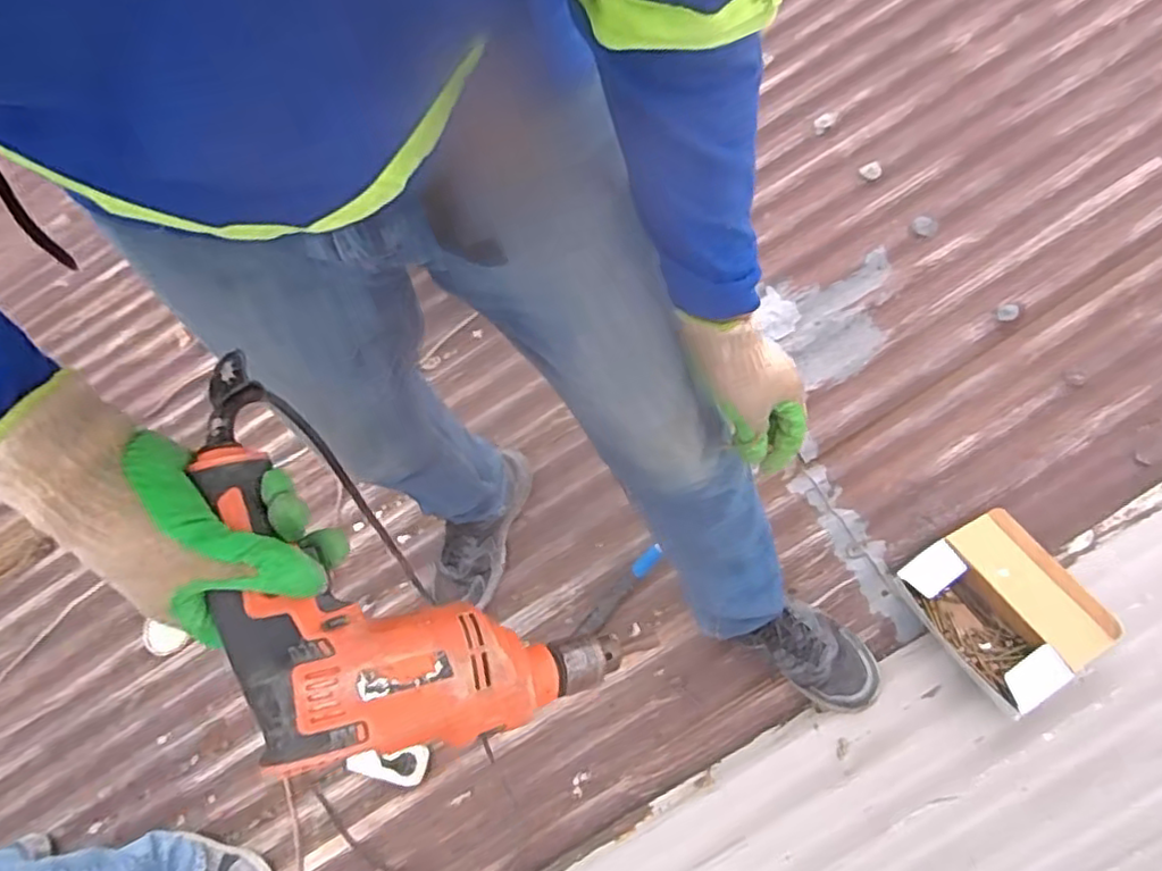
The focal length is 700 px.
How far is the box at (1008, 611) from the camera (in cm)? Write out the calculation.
Edge pixels: (934, 541), (1072, 681)
Actual span ≈ 26.8 cm
Span in pixels = √((1072 − 934)² + (681 − 541)²) = 197 px
Depth = focal length × actual span ÷ span in pixels = 700 × 26.8 ÷ 197 = 95.2 cm
